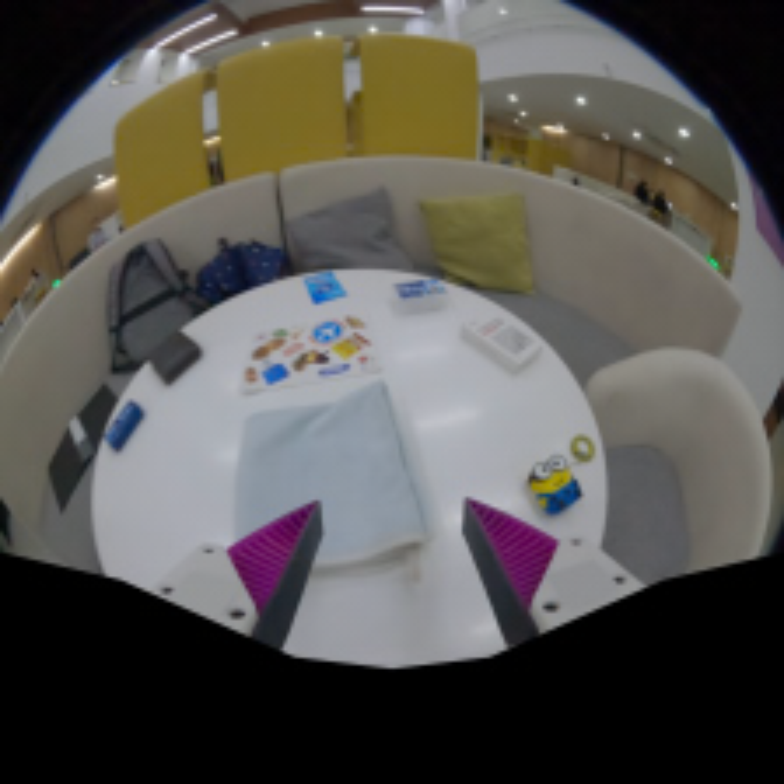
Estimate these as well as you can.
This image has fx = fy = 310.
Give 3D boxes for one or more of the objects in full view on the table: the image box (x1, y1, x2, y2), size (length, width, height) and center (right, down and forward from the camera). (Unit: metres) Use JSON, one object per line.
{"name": "yellow minion toy", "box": [528, 455, 581, 514], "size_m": [0.059, 0.048, 0.029], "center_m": [0.181, 0.109, 0.300]}

